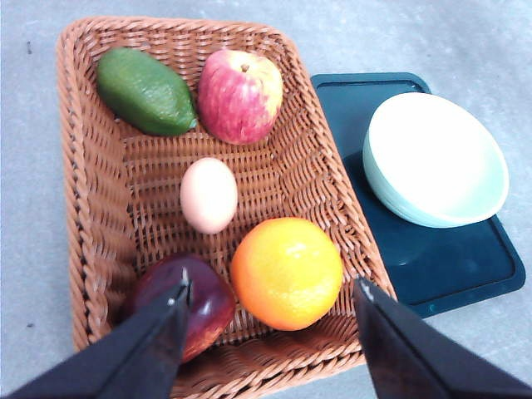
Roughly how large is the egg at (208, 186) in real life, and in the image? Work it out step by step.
Physical span ≈ 5.9 cm
Edges: (208, 157), (208, 233)
Span in pixels = 233 - 157 = 76 px
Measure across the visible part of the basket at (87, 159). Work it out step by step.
Physical span ≈ 19.7 cm
Edges: (67, 214), (354, 196)
Span in pixels = sqrt((354 - 67)^2 + (214 - 196)^2) = 288 px
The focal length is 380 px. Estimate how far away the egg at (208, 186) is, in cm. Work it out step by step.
Depth = focal length * physical span / span in pixels = 380 * 5.9 / 76 = 29.5 cm
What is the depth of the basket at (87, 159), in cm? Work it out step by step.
Depth = focal length * physical span / span in pixels = 380 * 19.7 / 288 = 26.0 cm
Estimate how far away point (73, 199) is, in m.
0.232
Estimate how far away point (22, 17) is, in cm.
36.6
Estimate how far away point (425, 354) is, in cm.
8.1
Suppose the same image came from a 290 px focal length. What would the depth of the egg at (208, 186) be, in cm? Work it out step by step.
Depth = focal length * physical span / span in pixels = 290 * 5.9 / 76 = 22.5 cm
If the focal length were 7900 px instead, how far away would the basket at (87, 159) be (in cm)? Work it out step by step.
Depth = focal length * physical span / span in pixels = 7900 * 19.7 / 288 = 540.4 cm
